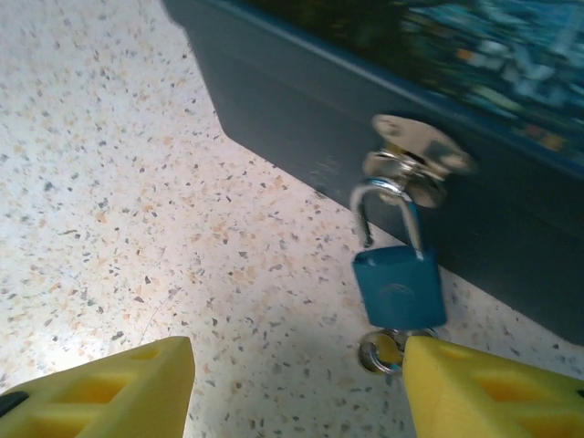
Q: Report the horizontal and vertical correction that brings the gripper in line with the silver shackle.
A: I'd say 2.3 centimetres to the right and 3.7 centimetres up.
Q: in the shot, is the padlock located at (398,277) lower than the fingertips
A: No.
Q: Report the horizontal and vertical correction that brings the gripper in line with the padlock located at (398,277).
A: I'd say 2.9 centimetres to the right and 1.1 centimetres up.
